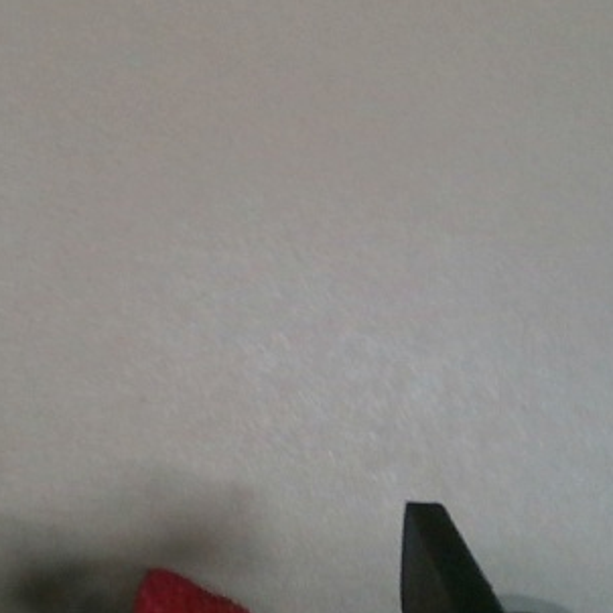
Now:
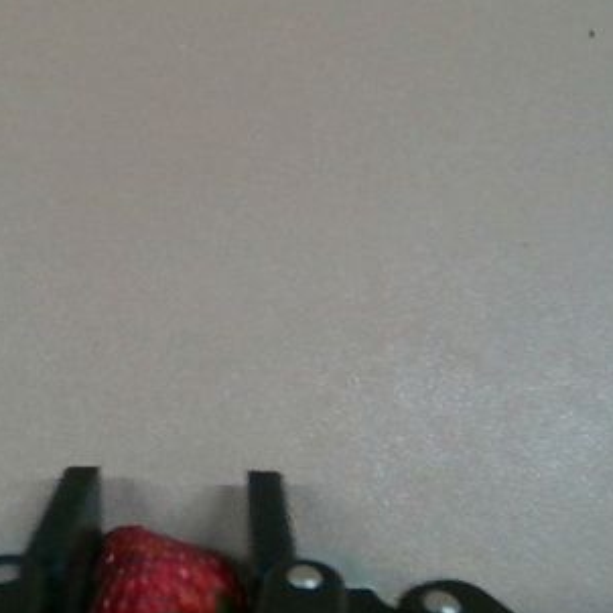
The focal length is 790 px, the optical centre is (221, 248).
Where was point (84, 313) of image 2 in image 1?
[142, 373]
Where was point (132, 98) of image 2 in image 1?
[235, 176]
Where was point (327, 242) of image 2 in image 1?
[365, 366]
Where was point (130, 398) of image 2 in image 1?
[163, 462]
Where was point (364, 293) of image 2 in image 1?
[382, 421]
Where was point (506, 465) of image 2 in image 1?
hidden
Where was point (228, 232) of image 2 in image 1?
[285, 332]
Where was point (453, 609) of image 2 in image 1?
on the gripper
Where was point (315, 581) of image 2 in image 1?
on the gripper
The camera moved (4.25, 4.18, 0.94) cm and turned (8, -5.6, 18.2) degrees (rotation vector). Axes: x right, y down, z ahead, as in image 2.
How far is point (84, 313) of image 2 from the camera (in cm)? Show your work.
Match in image 1: (142, 373)
Lens distortion: small
Without the rotation = (142, 373) rotated by (-8, 5.6, -18.2) degrees = (279, 494)
Shift in x = 279 − 84 = 195 px
Pixels from centre = 279 − 221 = 58 px
Depth = (focal length × move right − pixels from centre × move ahead) ÷ shift = (790 × 4.25 − 58 × 0.94) ÷ 195 = (3357.5 − 54.52) ÷ 195 = 3302.98 ÷ 195 = 16.9 cm
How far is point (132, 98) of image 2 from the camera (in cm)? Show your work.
Match in image 1: (235, 176)
Lens distortion: small
Without the rotation = (235, 176) rotated by (-8, 5.6, -18.2) degrees = (305, 272)
Shift in y = 272 − 98 = 174 px
Pixels from centre = 272 − 248 = 24 px
Depth = (focal length × move down − pixels from centre × move ahead) ÷ shift = (790 × 4.18 − 24 × 0.94) ÷ 174 = (3302.2 − 22.56) ÷ 174 = 3279.64 ÷ 174 = 18.8 cm
